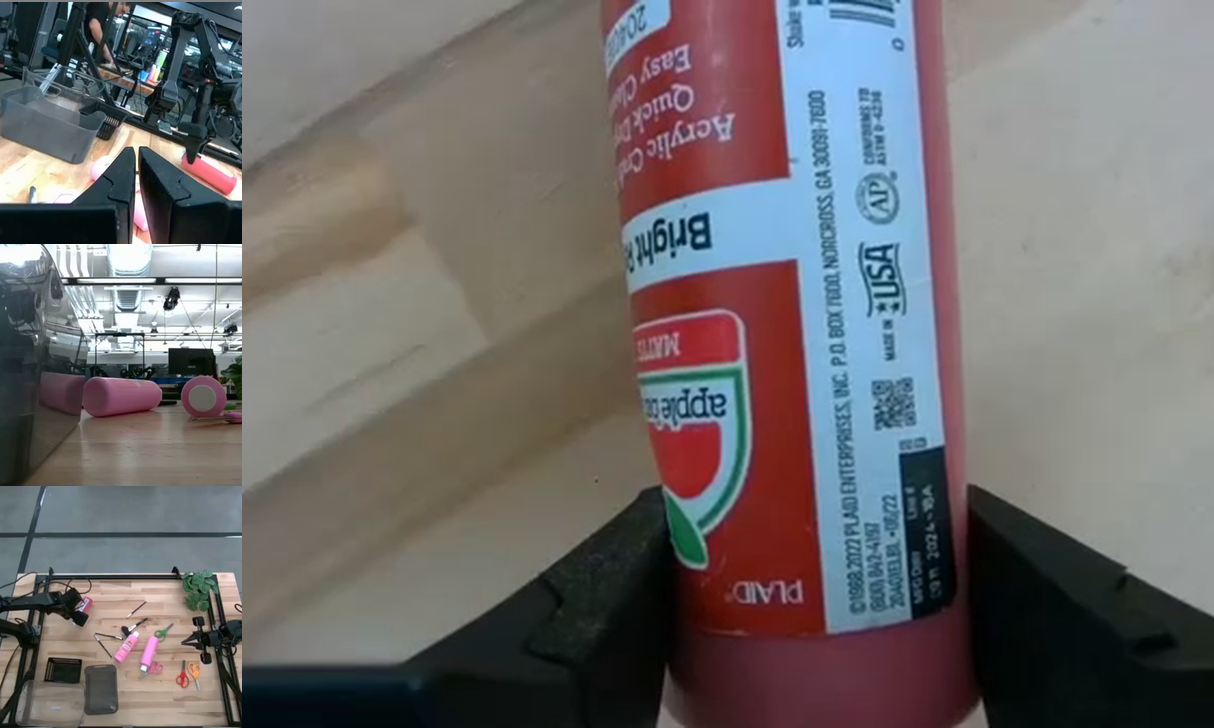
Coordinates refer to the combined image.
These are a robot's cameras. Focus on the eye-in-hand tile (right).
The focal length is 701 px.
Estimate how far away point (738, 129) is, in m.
0.080
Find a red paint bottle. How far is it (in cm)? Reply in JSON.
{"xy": [790, 323], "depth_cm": 8.0}
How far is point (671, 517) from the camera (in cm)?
9.0
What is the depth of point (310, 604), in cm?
12.6
